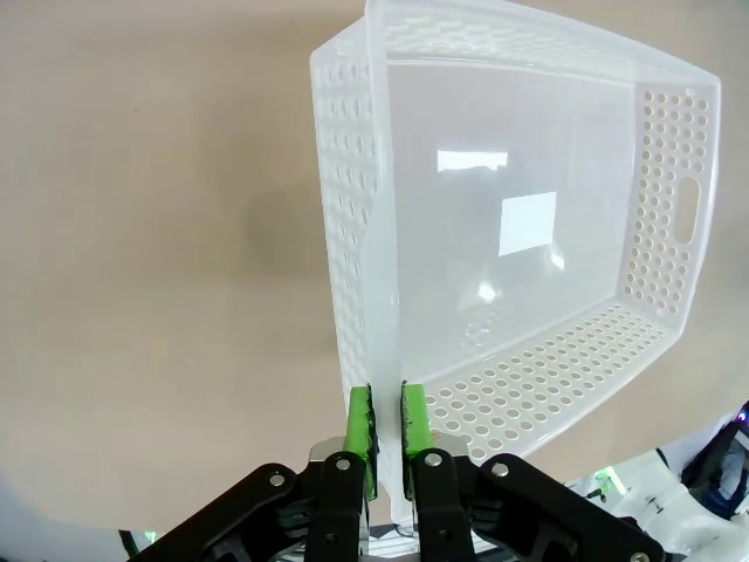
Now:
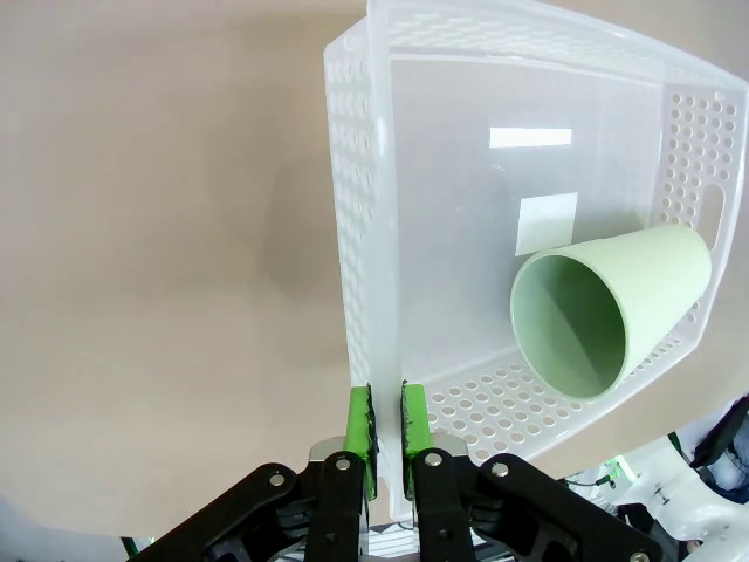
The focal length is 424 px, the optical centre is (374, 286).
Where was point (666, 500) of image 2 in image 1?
[660, 509]
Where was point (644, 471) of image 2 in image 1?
[634, 485]
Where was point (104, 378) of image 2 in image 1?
[124, 362]
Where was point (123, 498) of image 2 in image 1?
[128, 489]
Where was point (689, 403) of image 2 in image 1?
[681, 414]
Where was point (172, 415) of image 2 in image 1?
[190, 402]
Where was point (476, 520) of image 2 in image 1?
on the gripper
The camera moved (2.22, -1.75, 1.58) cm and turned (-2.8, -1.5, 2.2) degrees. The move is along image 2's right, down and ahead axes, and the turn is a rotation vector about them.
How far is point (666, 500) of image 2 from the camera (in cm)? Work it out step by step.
Match in image 1: (660, 509)
Lens distortion: too large to triangulate
Depth ≈ 55.7 cm
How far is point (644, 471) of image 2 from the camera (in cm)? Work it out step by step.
Match in image 1: (634, 485)
Lens distortion: too large to triangulate
Depth ≈ 60.8 cm
